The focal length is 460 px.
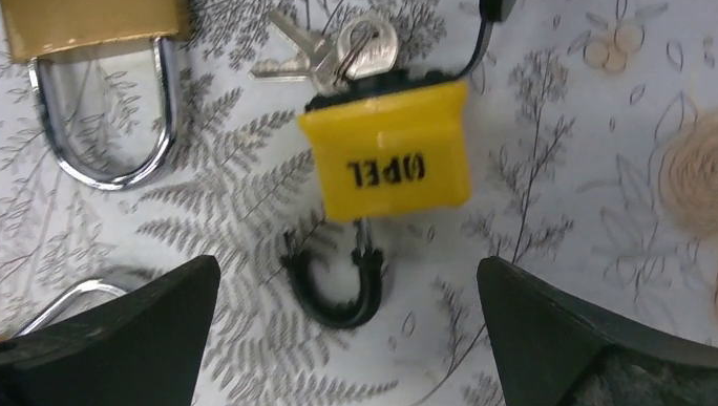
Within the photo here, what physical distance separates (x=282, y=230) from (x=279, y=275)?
1.7cm

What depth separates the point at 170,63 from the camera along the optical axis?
15.6 cm

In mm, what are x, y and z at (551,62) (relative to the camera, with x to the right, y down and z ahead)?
(60, -44, 142)

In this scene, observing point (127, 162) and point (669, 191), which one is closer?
point (669, 191)

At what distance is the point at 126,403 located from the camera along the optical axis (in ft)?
0.287

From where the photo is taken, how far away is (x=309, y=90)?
0.509ft

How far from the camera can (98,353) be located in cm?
7.8

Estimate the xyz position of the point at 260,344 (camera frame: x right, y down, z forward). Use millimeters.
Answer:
(-37, 54, 170)

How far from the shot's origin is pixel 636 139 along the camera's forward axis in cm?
14.1

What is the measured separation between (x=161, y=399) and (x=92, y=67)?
12.7 centimetres

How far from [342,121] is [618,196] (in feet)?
0.297

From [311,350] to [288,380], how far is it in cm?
1.6

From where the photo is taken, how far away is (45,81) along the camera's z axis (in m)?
0.163

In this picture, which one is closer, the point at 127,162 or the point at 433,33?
the point at 433,33

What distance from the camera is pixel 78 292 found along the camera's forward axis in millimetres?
179

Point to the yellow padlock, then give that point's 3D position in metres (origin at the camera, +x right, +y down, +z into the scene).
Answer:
(386, 153), at (0.008, -0.014, 0.126)

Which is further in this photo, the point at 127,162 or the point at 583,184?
the point at 127,162

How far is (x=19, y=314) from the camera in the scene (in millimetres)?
186
